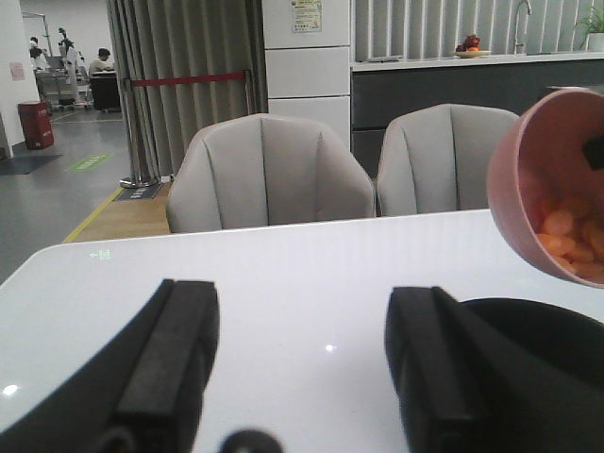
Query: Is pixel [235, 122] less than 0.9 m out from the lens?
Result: No.
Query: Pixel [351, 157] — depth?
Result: About 1.141 m.
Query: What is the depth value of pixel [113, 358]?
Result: Pixel [113, 358] sits about 0.080 m away.
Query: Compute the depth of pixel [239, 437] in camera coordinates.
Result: The camera is 0.412 m from pixel [239, 437].
